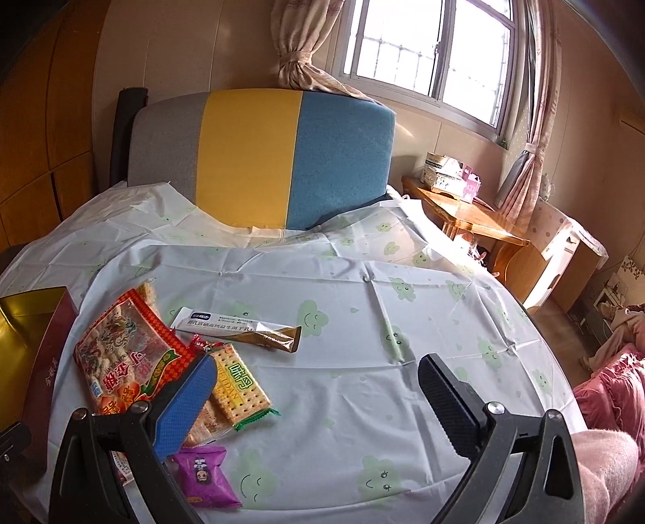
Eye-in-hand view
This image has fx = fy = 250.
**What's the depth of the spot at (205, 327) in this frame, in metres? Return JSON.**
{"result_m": 0.297}

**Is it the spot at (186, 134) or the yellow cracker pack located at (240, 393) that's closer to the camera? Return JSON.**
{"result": "yellow cracker pack located at (240, 393)"}

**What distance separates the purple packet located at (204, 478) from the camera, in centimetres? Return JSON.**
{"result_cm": 14.1}

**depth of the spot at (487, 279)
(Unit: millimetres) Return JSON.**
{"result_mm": 512}

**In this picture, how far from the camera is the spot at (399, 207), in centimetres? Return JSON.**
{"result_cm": 80.1}

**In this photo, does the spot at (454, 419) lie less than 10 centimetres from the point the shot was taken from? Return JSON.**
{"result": true}

